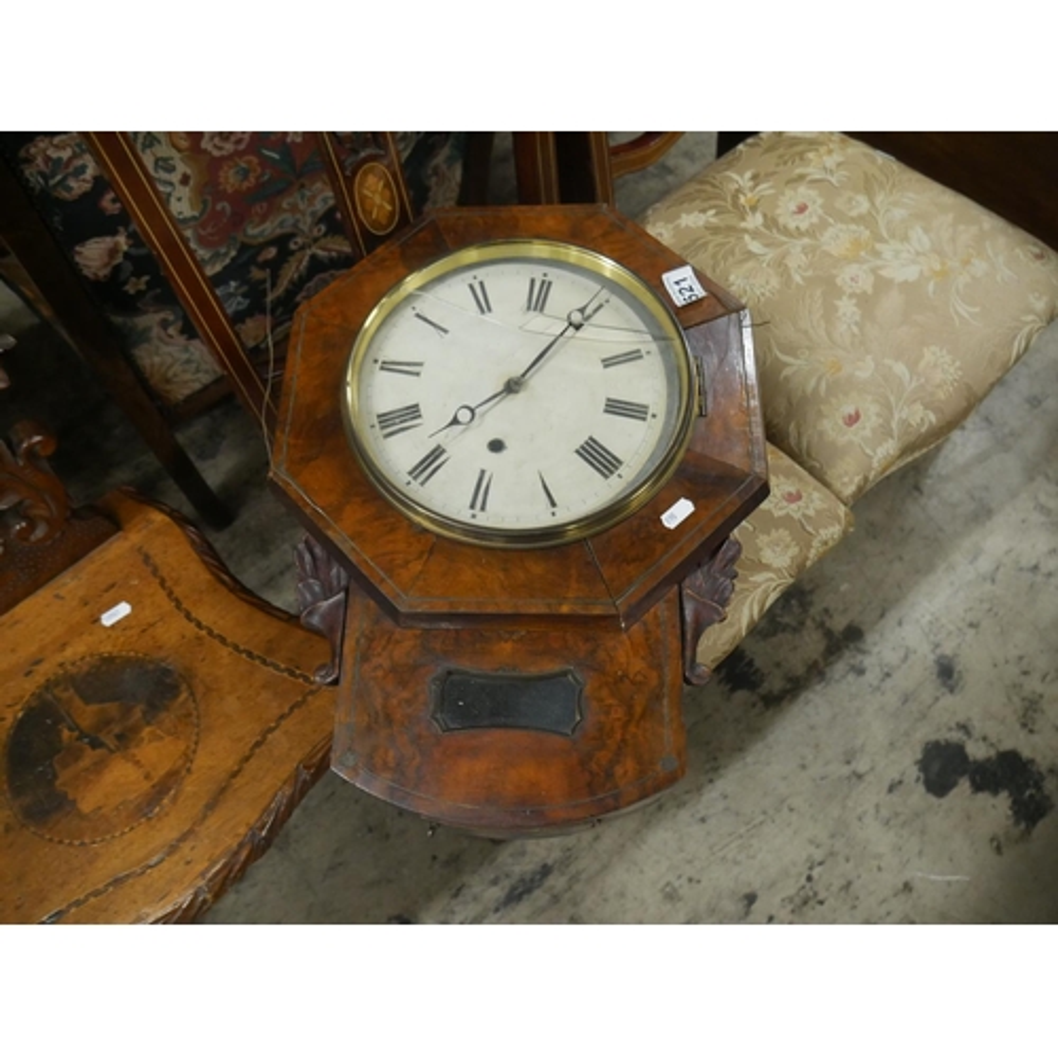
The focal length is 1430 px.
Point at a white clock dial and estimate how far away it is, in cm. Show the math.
Location: (519, 394)
Edge pixels: (345, 403), (688, 381)
Apparent span = √((688 − 345)² + (403 − 381)²) = 344 px
Physical span ≈ 29.4 cm
Distance from the camera = focal length × physical span / apparent span = 1430 × 29.4 / 344 = 122.2 cm
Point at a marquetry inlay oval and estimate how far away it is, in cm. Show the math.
Location: (375, 197)
Edge pixels: (369, 161), (384, 233)
Apparent span = √((384 − 369)² + (233 − 161)²) = 74 px
Physical span ≈ 7.1 cm
Distance from the camera = focal length × physical span / apparent span = 1430 × 7.1 / 74 = 137.2 cm
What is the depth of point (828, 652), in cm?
182.0
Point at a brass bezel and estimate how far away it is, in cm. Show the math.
Location: (544, 532)
Edge pixels: (341, 400), (692, 392)
Apparent span = √((692 − 341)² + (400 − 392)²) = 351 px
Physical span ≈ 30.4 cm
Distance from the camera = focal length × physical span / apparent span = 1430 × 30.4 / 351 = 123.9 cm
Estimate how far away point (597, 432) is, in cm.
120.7
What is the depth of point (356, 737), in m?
1.228
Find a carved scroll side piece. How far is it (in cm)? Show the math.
Location: (707, 604)
Edge pixels: (686, 682), (728, 538)
Apparent span = √((728 − 686)² + (682 − 538)²) = 150 px
Physical span ≈ 13.6 cm
Distance from the camera = focal length × physical span / apparent span = 1430 × 13.6 / 150 = 129.7 cm
